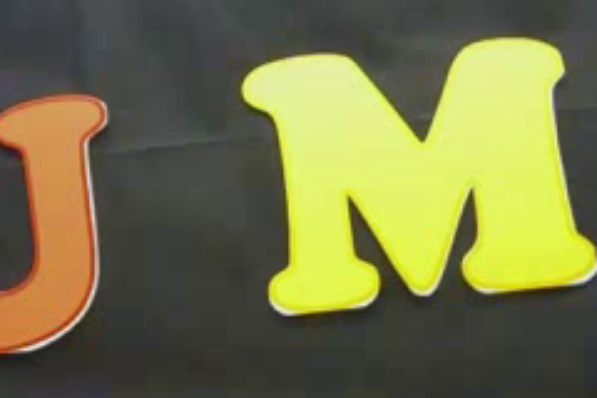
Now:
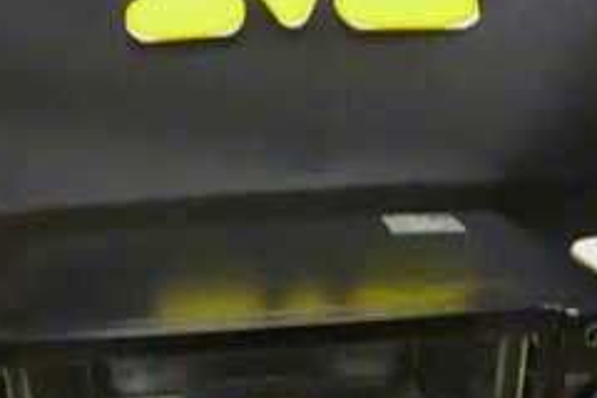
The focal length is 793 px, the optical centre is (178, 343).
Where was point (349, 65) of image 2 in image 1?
[476, 326]
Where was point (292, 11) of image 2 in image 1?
[423, 279]
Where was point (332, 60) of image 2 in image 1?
[460, 323]
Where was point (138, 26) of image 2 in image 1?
[280, 300]
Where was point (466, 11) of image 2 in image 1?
[585, 265]
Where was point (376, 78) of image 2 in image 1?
[502, 335]
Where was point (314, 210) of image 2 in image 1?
out of view
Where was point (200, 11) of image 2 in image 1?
[337, 284]
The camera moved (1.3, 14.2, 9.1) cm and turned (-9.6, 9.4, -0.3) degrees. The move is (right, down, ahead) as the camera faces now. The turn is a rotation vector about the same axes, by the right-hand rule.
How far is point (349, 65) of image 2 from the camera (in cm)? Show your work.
Same point in image 1: (476, 326)
Lens distortion: too large to triangulate
Depth: about 67.8 cm
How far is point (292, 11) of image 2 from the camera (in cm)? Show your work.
Same point in image 1: (423, 279)
Lens distortion: too large to triangulate
Depth: about 67.2 cm
